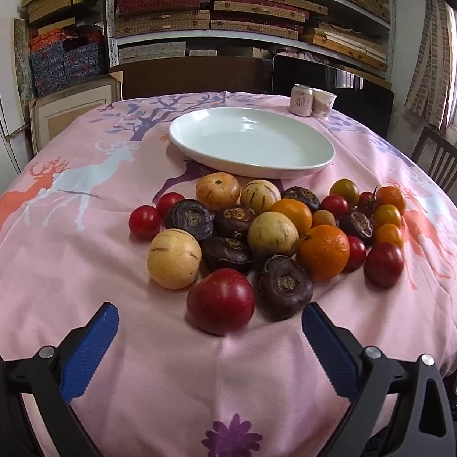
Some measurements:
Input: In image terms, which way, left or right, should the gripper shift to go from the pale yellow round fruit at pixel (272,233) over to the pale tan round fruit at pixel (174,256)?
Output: left
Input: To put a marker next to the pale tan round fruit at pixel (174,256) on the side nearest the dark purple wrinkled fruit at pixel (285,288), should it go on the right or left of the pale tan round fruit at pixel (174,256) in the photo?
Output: right
